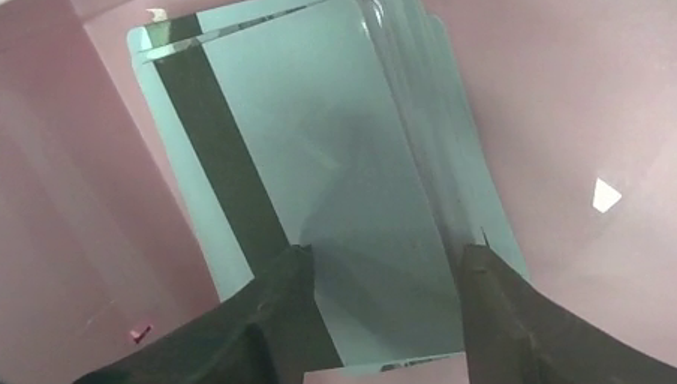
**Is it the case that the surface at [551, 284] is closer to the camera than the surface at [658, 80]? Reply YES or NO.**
NO

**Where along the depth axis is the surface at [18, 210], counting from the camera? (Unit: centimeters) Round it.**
13 centimeters

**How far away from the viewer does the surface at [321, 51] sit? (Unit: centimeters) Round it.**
13 centimeters

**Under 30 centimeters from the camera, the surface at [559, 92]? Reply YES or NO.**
YES

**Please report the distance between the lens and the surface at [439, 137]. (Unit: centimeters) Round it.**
14 centimeters

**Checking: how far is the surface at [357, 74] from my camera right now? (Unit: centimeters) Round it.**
13 centimeters

